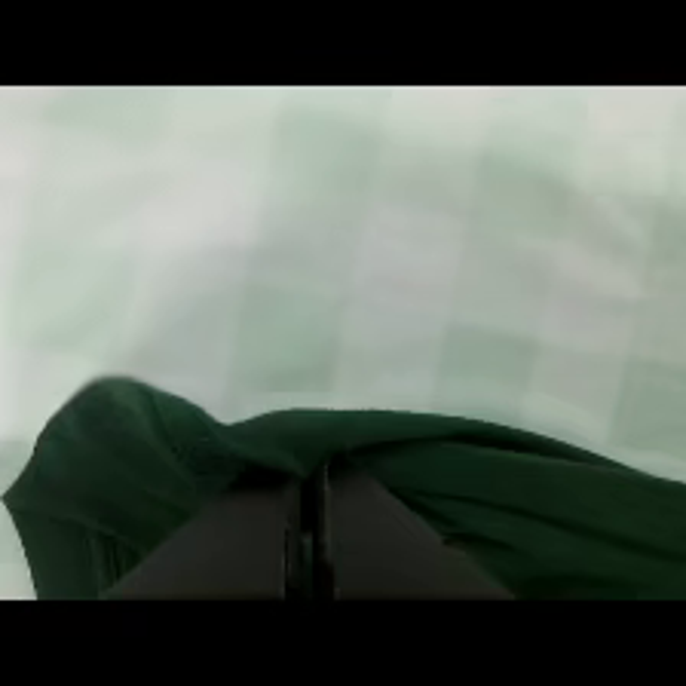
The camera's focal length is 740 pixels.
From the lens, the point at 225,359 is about 261 mm away.
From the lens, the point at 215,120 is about 255 mm away.
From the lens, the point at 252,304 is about 261 mm away.
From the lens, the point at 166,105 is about 252 mm away.
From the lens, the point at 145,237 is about 257 mm away.
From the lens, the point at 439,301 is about 274 mm away.
